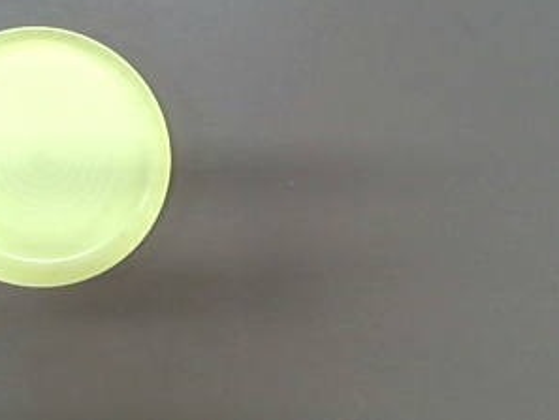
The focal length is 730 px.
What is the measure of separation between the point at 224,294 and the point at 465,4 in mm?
276

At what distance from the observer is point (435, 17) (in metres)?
0.544

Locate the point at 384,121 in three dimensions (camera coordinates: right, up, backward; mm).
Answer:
(76, 66, -553)

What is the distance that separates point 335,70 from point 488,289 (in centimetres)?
20.9

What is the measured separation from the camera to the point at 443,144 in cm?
56.5

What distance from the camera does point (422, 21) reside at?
54.3 cm

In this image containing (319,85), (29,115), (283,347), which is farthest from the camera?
(283,347)

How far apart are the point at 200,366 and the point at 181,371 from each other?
1.5 centimetres

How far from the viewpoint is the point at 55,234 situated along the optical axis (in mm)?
519

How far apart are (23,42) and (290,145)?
0.206 meters

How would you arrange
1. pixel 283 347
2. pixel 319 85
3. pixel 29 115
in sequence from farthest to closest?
1. pixel 283 347
2. pixel 319 85
3. pixel 29 115

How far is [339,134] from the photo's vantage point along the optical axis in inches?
21.59

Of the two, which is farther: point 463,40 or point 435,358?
point 435,358

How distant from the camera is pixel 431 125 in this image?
560 mm

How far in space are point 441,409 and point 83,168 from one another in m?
0.339

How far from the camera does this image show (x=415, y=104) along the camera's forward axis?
55.5 centimetres

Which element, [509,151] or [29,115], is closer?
[29,115]

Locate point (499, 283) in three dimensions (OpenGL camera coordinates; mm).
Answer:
(167, -56, -597)

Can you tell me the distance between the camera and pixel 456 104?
0.561 meters

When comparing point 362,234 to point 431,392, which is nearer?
point 362,234

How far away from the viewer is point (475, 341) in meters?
0.603

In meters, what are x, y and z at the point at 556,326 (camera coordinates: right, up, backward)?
(0.213, -0.091, -0.613)

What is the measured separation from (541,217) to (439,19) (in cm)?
17.2
